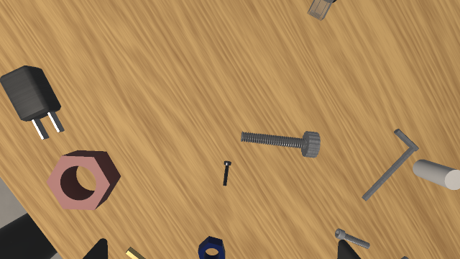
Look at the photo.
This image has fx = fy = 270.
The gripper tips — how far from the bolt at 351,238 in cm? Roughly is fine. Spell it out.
Sixteen centimetres.

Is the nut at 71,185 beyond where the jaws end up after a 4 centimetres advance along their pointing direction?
Yes.

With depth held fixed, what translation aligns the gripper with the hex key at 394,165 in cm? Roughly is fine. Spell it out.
Right thirteen centimetres, then up zero centimetres.

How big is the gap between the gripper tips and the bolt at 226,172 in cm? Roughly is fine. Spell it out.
Eleven centimetres.

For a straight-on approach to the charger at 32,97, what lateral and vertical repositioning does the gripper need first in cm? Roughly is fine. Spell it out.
Left thirteen centimetres, then up six centimetres.

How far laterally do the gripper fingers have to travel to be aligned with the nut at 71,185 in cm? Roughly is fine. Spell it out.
Left eleven centimetres.

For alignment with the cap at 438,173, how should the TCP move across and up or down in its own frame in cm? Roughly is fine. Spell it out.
Right fifteen centimetres, then up zero centimetres.

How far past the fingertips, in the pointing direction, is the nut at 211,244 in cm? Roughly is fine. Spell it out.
Eleven centimetres.

